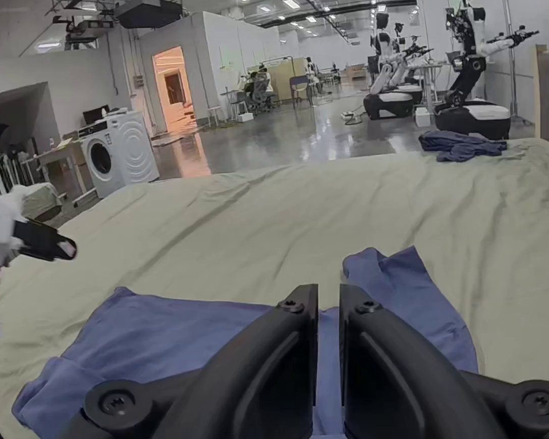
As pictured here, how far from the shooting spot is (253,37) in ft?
23.08

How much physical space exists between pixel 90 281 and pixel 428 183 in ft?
2.98

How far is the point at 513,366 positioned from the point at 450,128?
2421mm

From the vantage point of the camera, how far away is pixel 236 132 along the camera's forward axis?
539.7 cm

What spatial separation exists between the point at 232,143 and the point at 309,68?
3682 mm

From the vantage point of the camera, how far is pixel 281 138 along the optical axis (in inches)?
161.70

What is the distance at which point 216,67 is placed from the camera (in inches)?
267.54

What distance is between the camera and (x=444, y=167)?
0.76 meters

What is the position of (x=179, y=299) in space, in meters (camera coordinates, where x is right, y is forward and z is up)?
(-0.176, 0.508, -0.150)

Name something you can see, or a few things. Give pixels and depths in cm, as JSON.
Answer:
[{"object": "shirt", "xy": [178, 327], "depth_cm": 44.3}]

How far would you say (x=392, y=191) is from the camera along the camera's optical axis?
71.1 cm

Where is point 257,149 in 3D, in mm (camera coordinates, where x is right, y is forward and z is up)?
(-241, 3754, 920)

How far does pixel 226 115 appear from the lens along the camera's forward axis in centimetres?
719.0

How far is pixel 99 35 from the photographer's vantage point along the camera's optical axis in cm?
611.9

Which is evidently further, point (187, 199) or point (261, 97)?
point (261, 97)

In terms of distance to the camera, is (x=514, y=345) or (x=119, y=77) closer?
(x=514, y=345)

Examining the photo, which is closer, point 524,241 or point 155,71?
point 524,241

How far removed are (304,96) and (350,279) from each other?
721.6 cm
